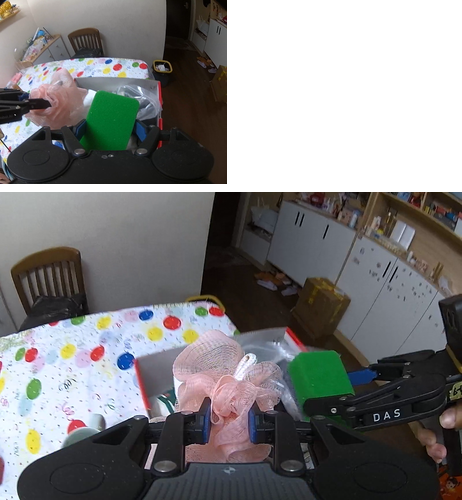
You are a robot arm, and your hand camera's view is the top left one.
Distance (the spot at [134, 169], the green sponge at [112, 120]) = 8.7 centimetres
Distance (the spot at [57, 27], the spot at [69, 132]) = 145.4 centimetres
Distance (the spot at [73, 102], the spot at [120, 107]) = 9.4 centimetres
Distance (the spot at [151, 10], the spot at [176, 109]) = 110.8 centimetres
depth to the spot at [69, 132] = 8.0 centimetres
